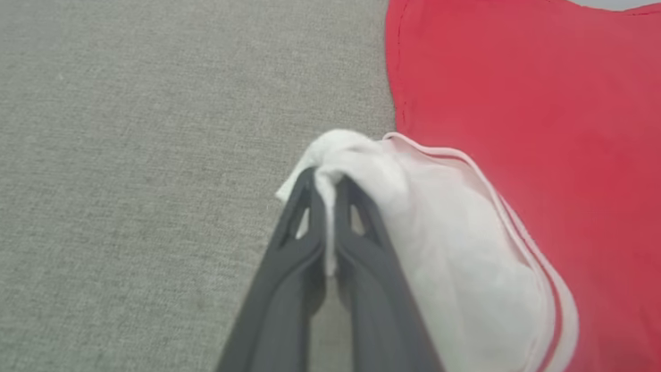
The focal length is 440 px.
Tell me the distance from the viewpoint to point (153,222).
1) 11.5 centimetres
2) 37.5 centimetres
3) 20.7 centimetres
3) 20.7 centimetres
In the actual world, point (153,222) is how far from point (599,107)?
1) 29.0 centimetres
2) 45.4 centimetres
1) 29.0 centimetres
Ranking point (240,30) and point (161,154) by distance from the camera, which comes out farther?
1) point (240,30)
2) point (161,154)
1) point (240,30)
